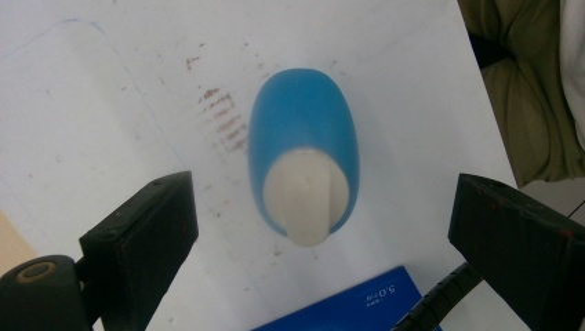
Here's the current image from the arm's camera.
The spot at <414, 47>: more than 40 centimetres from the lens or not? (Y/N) N
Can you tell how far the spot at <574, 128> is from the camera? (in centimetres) Depth: 41.5 centimetres.
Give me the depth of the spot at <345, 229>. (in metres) 0.320 metres, roughly.
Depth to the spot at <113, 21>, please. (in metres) It's about 0.275 metres away.
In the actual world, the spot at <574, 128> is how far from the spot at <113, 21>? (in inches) It comes to 22.9 inches.
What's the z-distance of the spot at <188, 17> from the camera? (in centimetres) 27.3 centimetres or so.
